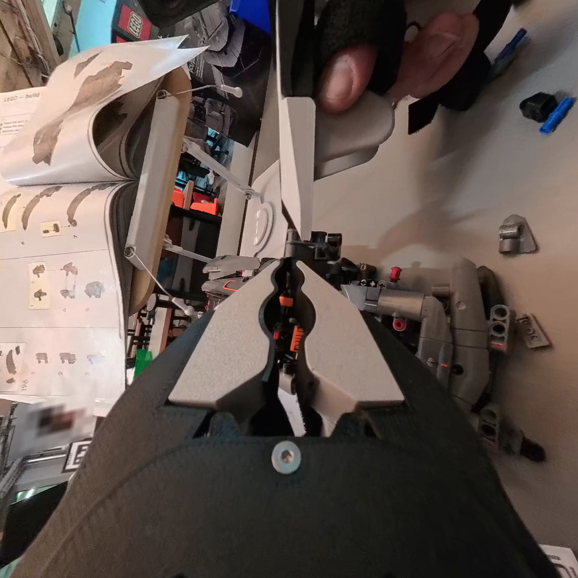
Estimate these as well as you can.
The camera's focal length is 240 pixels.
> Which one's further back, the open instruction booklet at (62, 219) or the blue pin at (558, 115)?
The open instruction booklet
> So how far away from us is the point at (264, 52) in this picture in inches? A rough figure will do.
~20 inches
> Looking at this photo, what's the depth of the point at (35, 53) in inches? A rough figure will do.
~169 inches
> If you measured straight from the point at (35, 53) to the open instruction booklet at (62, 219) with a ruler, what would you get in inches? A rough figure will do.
~281 inches
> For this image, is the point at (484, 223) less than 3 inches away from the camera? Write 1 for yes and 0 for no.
0
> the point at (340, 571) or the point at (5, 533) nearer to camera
The point at (340, 571)
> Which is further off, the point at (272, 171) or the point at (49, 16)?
The point at (49, 16)
